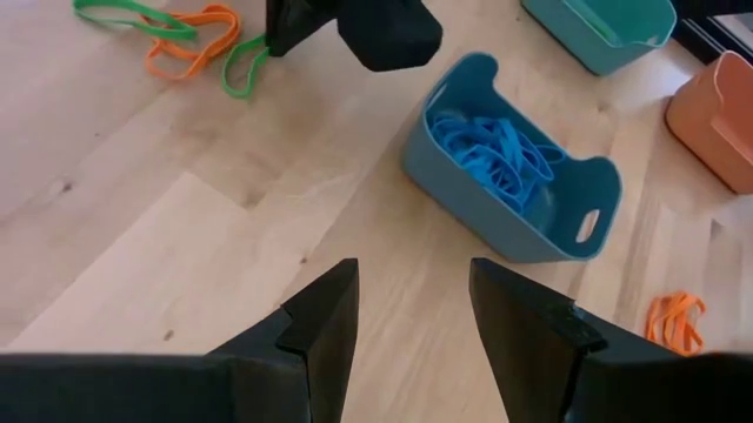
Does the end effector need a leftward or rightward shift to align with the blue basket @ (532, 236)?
Easy: right.
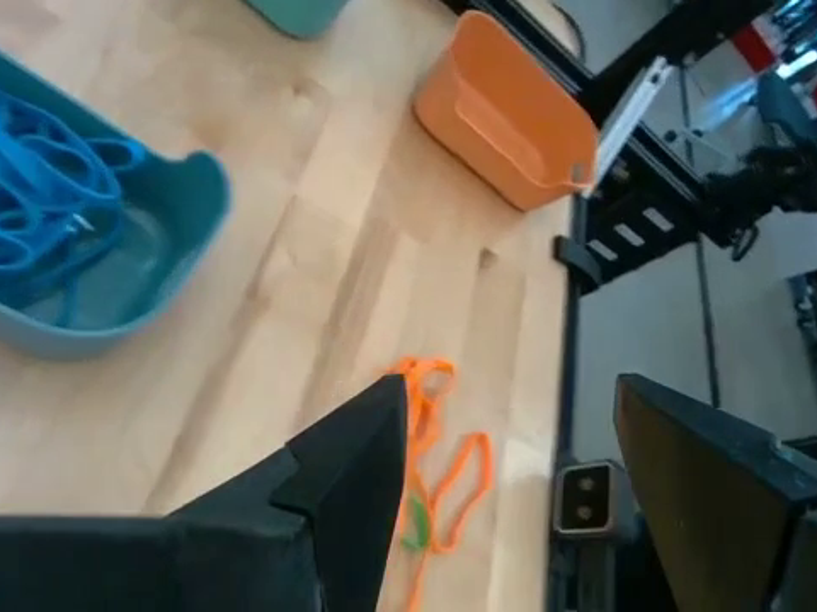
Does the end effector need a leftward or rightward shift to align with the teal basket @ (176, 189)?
Easy: left.
